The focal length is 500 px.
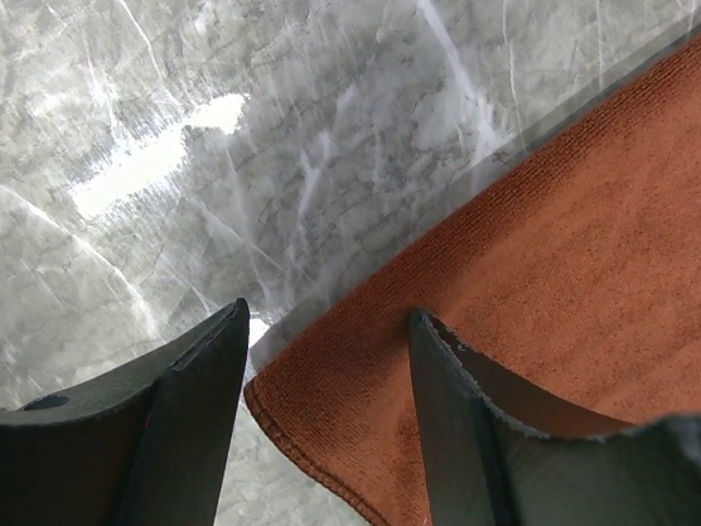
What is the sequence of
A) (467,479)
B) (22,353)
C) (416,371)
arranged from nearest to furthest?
(467,479) < (416,371) < (22,353)

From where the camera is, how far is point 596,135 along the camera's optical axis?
14.9 cm

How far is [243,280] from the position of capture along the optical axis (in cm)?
16.0

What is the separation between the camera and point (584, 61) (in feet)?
0.49

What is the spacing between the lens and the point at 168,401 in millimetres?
86

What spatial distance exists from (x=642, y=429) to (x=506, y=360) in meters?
0.14

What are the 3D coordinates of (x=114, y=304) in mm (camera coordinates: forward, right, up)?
(157, -76, -13)

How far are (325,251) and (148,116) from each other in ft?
0.22

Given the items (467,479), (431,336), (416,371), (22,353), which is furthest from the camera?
(22,353)

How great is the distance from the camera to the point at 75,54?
132 millimetres

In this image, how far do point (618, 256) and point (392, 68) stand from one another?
100mm

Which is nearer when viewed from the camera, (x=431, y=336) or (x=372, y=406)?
(x=431, y=336)

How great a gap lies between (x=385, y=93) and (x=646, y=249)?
0.345ft

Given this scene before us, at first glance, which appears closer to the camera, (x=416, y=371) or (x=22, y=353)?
(x=416, y=371)

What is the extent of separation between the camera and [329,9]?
0.14 metres

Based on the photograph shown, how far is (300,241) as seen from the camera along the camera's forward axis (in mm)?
158

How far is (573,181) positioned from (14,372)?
0.19 m

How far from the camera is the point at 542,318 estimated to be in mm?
174

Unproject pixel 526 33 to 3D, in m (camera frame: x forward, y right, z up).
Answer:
(0.145, 0.052, 0.068)

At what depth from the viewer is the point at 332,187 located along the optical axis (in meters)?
0.15

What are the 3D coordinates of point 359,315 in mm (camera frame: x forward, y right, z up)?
(161, 3, -17)

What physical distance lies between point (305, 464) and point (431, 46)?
139 millimetres

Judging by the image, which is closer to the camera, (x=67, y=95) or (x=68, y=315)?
(x=67, y=95)
